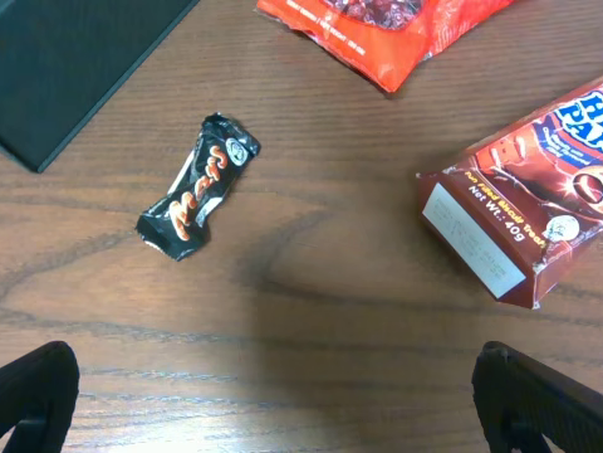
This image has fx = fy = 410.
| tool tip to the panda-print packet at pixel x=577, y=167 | 16.2 cm. |
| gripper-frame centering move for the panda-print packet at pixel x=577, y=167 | Right 12.9 cm; up 2.1 cm. |
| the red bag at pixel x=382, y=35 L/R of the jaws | Right. |
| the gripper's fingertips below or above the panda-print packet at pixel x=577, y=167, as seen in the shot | Below. |
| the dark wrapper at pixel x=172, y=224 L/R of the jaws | Left. |
